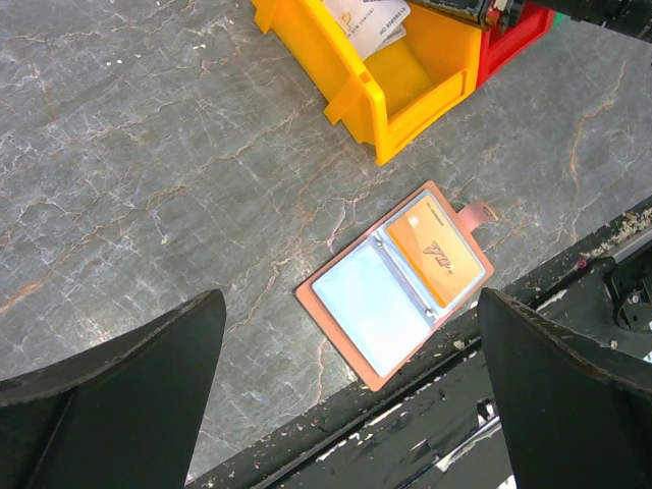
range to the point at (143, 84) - 13 in
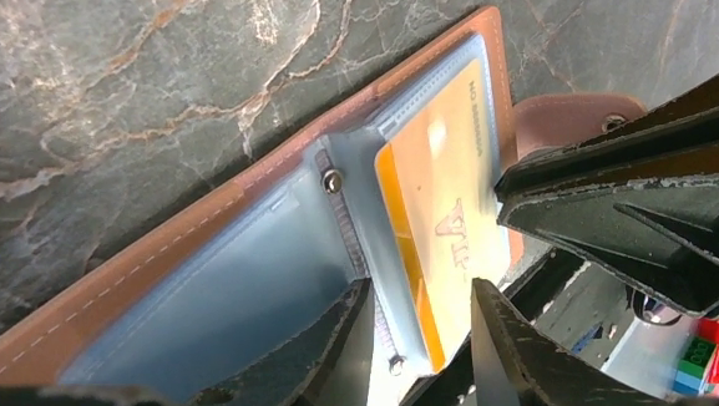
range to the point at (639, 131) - 6 in
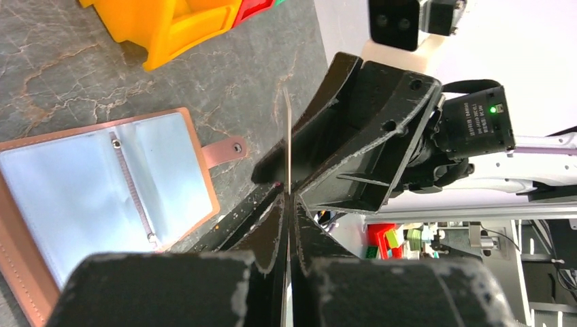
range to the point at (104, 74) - 8 in
